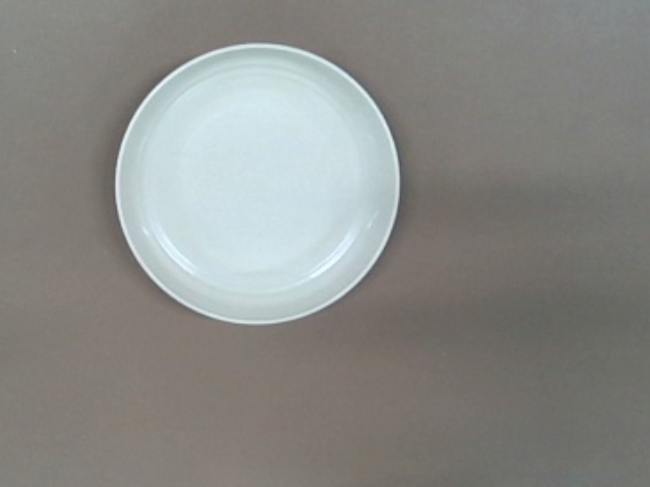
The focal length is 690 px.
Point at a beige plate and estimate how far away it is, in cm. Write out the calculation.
Position in the image: (258, 182)
Edges: (114, 184), (400, 184)
Span in the image = 400 - 114 = 286 px
Real span ≈ 20.0 cm
Depth = focal length × real span / span in the image = 690 × 20.0 / 286 = 48.3 cm
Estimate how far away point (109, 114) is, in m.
0.482
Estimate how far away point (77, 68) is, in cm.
47.2
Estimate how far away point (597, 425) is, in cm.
56.8
